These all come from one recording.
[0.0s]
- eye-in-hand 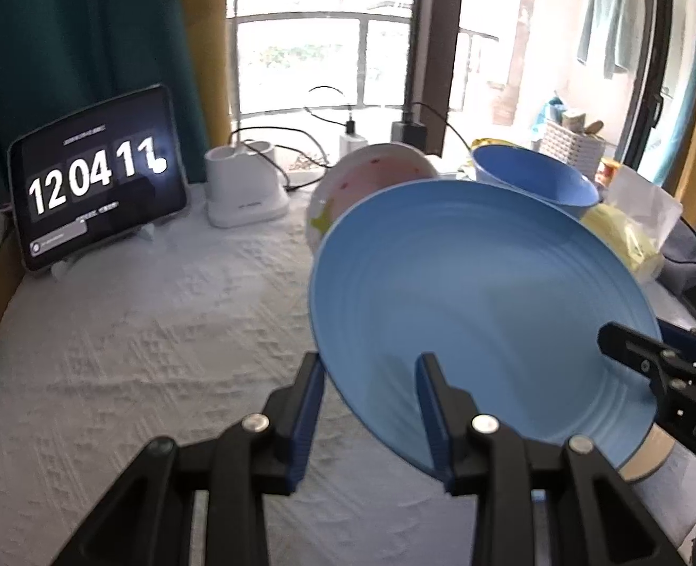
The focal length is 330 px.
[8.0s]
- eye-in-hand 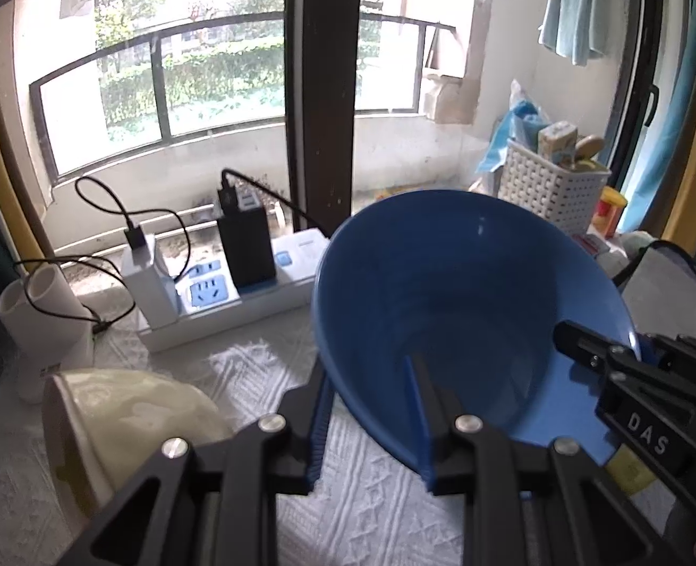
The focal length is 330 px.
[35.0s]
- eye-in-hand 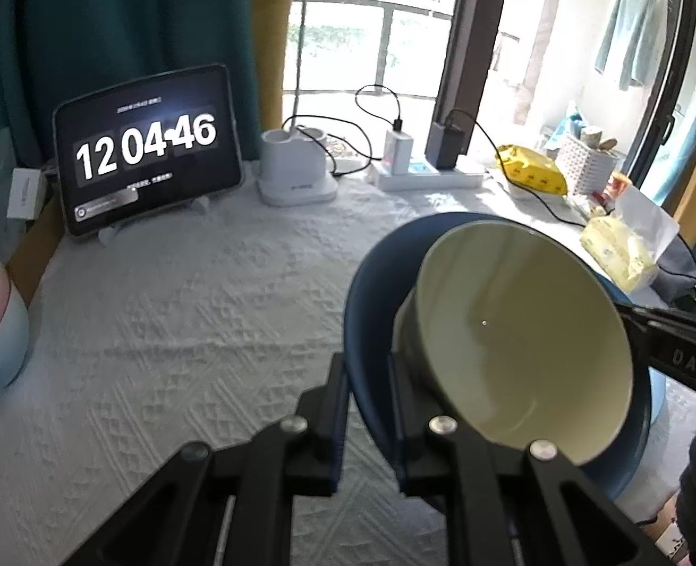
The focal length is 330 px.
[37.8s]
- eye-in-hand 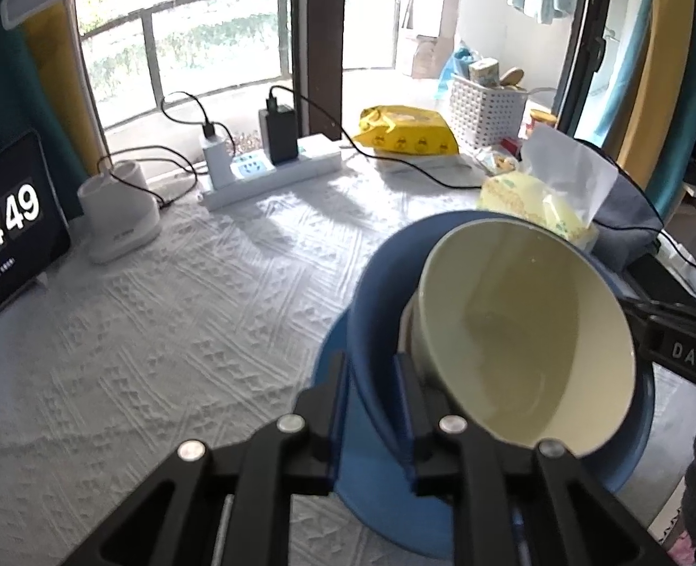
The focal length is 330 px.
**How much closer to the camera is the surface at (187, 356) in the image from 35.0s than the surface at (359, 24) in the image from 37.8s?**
1319 millimeters.

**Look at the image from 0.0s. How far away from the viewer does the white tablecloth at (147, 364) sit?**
~214 millimeters.

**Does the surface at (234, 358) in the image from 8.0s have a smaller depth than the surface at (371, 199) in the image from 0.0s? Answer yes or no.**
No.

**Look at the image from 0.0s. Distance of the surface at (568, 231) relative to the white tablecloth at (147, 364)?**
~320 millimeters.

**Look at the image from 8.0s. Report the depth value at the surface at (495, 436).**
~69 millimeters.

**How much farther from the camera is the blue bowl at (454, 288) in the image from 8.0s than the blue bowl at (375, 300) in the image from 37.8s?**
67 millimeters.

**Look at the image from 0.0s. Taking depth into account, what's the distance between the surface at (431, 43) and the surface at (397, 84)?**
~1571 millimeters.

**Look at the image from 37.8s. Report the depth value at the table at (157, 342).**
~239 millimeters.

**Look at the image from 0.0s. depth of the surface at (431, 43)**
~437 millimeters.

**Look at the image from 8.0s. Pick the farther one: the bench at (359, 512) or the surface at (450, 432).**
The bench at (359, 512).

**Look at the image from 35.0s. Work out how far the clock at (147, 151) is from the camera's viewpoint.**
~320 millimeters.

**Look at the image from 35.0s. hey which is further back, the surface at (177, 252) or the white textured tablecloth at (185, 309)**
The surface at (177, 252).

